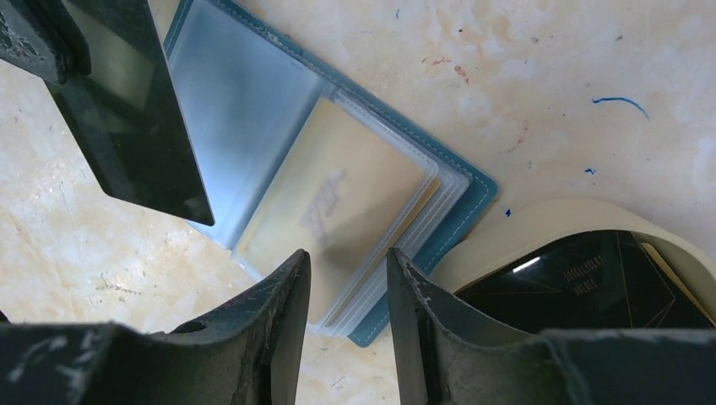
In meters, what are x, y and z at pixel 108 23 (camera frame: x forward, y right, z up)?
(0.093, -0.065, 0.047)

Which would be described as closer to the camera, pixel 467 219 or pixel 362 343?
pixel 467 219

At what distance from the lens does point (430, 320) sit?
3.06 inches

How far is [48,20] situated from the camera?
0.099 metres

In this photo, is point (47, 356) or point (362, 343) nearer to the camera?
point (47, 356)

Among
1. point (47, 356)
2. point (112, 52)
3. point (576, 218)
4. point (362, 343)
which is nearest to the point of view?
point (47, 356)

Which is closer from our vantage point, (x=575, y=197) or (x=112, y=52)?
(x=112, y=52)

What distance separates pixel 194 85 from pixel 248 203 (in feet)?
0.185

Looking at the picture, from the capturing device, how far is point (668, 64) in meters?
0.132

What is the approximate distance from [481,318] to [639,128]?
0.375 ft

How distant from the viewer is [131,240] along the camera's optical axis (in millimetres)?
203

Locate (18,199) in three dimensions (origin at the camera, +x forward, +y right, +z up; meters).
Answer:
(0.212, -0.200, 0.003)

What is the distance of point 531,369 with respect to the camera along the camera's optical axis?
0.118 ft

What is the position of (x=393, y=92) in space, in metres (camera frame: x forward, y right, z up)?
(0.153, 0.015, 0.047)

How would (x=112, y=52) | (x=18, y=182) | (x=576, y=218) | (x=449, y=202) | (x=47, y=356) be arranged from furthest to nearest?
(x=18, y=182)
(x=449, y=202)
(x=576, y=218)
(x=112, y=52)
(x=47, y=356)

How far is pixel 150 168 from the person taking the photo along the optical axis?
0.121 meters

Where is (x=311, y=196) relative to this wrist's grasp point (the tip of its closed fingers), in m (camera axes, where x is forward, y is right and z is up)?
(0.005, -0.016, 0.024)

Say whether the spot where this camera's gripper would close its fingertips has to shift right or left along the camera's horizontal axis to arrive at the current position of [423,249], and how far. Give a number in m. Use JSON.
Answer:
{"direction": "right", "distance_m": 0.033}

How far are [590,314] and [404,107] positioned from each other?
10.8 centimetres

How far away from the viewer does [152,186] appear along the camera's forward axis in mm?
127

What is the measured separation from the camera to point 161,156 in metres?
0.115

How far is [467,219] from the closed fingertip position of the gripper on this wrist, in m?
0.053

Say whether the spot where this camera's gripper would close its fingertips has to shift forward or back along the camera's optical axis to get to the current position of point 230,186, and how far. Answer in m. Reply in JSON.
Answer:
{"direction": "forward", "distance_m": 0.020}

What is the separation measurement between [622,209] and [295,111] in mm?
134

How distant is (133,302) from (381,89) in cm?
19.0

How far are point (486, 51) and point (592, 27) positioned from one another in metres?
0.037

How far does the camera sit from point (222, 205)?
173 millimetres
